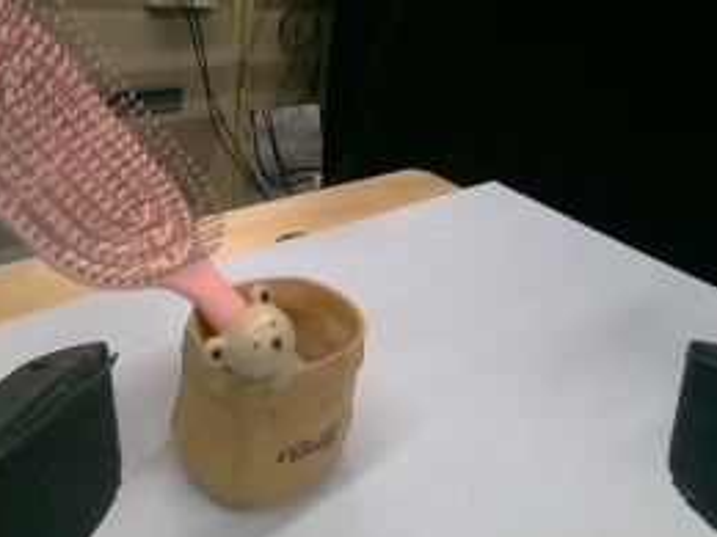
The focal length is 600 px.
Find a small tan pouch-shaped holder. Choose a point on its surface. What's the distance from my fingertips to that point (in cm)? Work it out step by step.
Where the fingertips would meet: at (382, 370), depth ~ 11.4 cm
Small tan pouch-shaped holder: at (260, 433), depth ~ 24.2 cm
Forward = object depth - fingertip depth = 24.2 - 11.4 = 12.8 cm
Right of the fingertips ~ -3.8 cm
Down from the fingertips ~ 3.4 cm
Distance = sqrt(forward**2 + right**2 + down**2) = sqrt(12.8**2 + (-3.8)**2 + 3.4**2) = 13.8 cm
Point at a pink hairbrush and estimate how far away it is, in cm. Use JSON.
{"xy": [81, 172], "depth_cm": 22.8}
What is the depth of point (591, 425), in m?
0.35
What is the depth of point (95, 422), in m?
0.08
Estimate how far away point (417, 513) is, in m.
0.28
